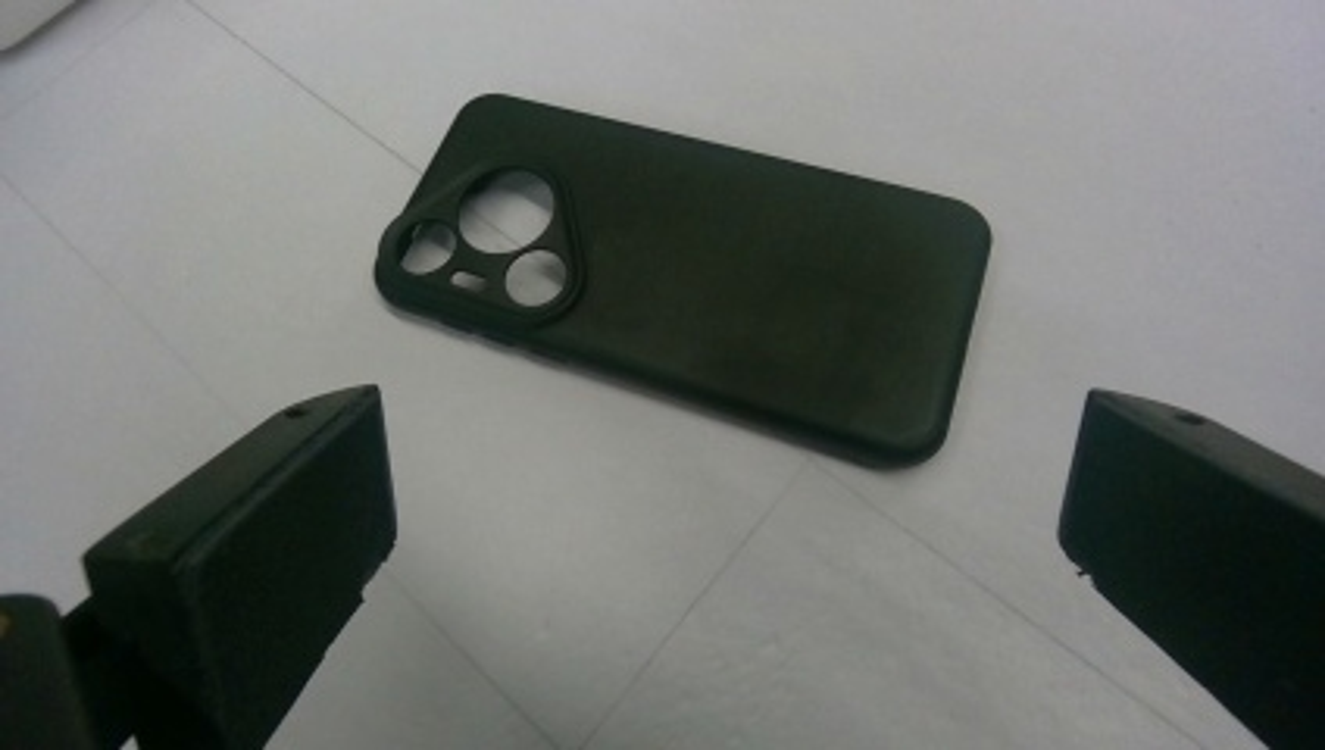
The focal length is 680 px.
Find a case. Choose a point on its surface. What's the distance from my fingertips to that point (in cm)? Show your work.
Where the fingertips would meet: at (715, 414), depth ≈ 11.2 cm
Case: at (704, 273), depth ≈ 18.7 cm
Forward = object depth − fingertip depth = 18.7 − 11.2 = 7.5 cm
Right of the fingertips ≈ 0.3 cm
Down from the fingertips ≈ -3.4 cm
Total distance = √(forward² + right² + down²) = √(7.5² + 0.3² + (-3.4)²) = 8.2 cm
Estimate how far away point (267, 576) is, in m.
0.066
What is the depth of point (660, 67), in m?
0.227
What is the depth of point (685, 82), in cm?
22.4
